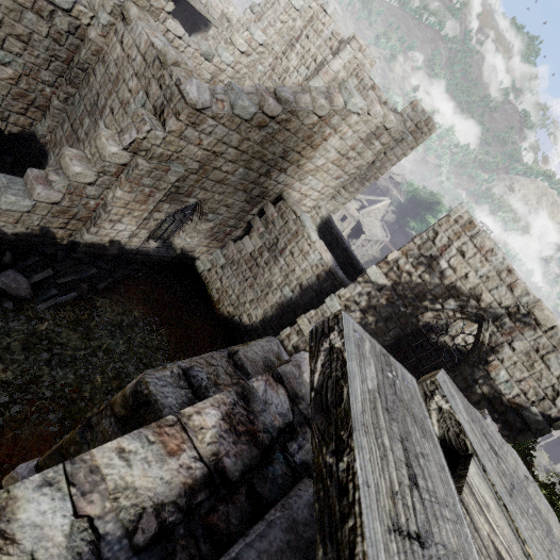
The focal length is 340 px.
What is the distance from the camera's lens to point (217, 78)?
19.2 metres

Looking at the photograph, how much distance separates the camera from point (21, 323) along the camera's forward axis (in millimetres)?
9644

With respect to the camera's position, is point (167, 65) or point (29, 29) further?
point (29, 29)

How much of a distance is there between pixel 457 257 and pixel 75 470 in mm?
9963

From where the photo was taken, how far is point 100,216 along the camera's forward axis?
1044 centimetres

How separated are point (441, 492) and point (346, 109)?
12.7 m

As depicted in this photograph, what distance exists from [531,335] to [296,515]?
9.37m

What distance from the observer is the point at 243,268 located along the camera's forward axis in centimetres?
1501

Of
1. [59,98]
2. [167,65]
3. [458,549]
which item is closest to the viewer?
[458,549]

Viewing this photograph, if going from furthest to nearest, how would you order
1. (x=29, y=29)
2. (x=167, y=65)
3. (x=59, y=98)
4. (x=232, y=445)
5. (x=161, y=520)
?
(x=59, y=98)
(x=29, y=29)
(x=167, y=65)
(x=232, y=445)
(x=161, y=520)

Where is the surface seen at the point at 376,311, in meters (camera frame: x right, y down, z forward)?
(3.04, 0.98, 10.47)

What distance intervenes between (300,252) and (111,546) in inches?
498

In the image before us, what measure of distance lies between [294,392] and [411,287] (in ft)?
28.8

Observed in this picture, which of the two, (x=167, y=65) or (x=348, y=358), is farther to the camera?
(x=167, y=65)

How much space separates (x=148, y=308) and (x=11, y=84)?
26.9 feet

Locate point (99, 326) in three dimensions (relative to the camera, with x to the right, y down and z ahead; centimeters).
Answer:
(-565, 147, 1110)

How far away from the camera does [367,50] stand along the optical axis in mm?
15968

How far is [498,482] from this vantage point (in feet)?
5.02

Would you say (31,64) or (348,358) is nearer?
(348,358)

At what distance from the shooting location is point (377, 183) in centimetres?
6270

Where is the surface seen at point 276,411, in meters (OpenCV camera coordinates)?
(-0.01, 0.70, 1.80)

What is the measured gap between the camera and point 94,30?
429 inches

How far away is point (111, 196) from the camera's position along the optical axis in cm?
1014
